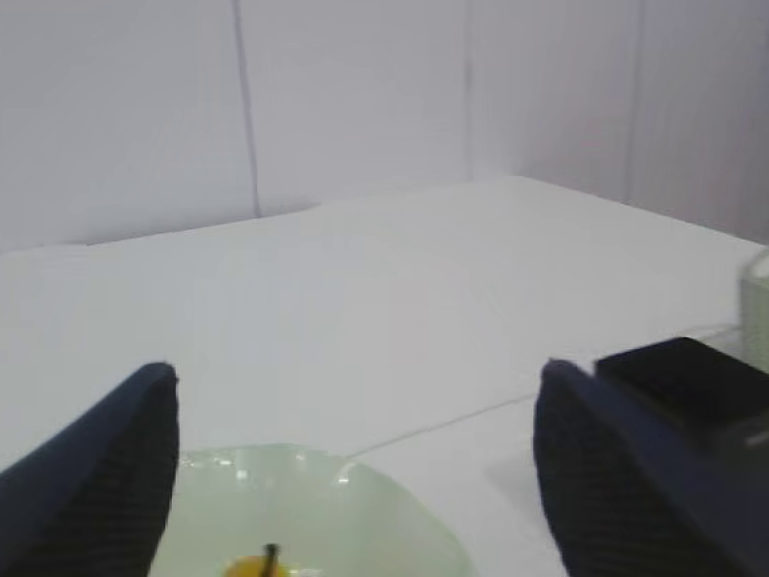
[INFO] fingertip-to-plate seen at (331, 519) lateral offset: left by 0.4 inches
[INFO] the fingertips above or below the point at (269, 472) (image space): above
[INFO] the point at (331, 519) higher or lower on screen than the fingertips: lower
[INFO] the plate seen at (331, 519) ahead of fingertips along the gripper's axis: 6.6 inches
